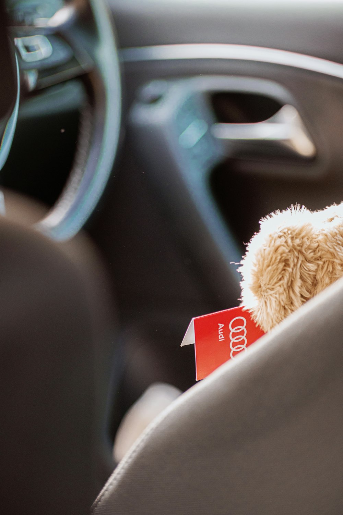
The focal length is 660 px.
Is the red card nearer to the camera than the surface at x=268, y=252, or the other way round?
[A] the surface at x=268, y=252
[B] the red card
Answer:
A
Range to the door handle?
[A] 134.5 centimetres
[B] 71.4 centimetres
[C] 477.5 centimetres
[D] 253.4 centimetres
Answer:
B
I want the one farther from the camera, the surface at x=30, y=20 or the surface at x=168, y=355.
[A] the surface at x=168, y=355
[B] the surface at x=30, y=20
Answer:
A
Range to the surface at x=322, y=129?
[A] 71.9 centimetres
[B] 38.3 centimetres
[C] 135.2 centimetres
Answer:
A
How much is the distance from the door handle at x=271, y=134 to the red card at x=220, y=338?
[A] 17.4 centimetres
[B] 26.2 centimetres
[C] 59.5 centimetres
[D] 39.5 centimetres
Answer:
B
